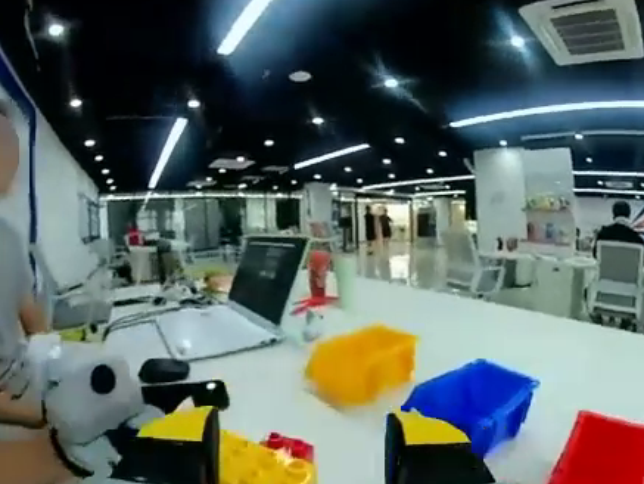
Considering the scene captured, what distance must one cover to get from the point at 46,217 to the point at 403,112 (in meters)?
4.909

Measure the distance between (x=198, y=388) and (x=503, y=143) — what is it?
543.2 cm

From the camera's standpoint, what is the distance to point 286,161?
17.300 ft

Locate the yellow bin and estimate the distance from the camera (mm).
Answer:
[361, 362], 444 mm

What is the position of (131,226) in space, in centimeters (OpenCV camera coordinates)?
(-374.6, -37.3, 533.9)

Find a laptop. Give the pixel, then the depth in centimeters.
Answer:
(245,297), 85.6 centimeters

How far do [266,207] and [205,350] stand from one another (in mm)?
4853

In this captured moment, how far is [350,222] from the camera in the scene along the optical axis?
5107 millimetres

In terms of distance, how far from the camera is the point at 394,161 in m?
5.195

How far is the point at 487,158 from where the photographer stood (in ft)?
15.044

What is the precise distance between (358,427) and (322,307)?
645 mm

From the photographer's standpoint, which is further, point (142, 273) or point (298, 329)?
point (142, 273)

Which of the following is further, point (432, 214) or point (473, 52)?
point (432, 214)

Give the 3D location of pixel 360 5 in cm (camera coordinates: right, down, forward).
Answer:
(33.4, -186.7, 191.0)

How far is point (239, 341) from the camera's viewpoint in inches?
25.73

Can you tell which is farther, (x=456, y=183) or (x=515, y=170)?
(x=456, y=183)

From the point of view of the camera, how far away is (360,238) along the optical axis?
16.585 feet

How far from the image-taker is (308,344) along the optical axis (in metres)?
0.679

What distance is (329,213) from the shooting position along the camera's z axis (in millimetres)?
5157
